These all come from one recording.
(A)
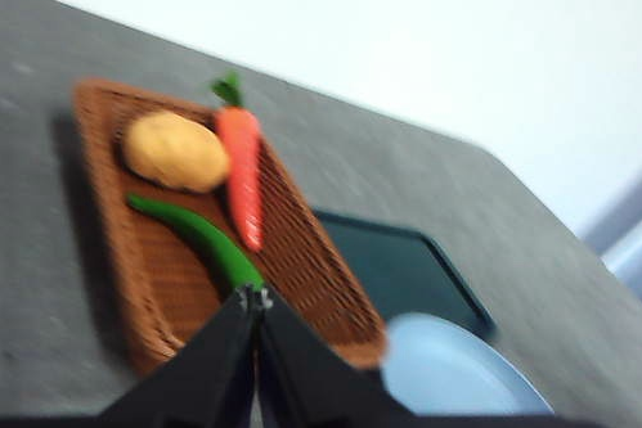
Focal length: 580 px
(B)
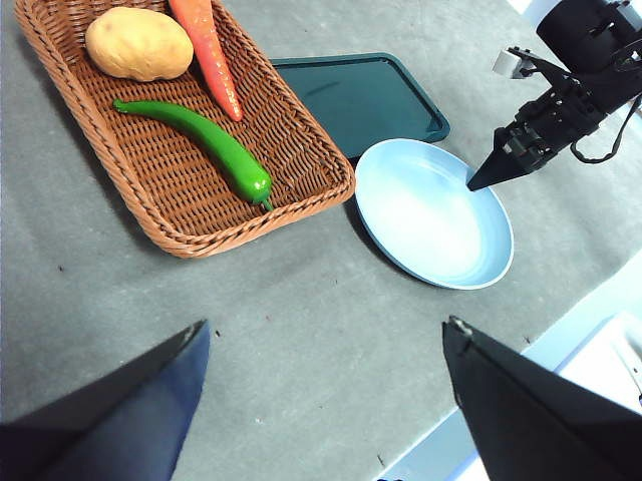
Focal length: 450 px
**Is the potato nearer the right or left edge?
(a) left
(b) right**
a

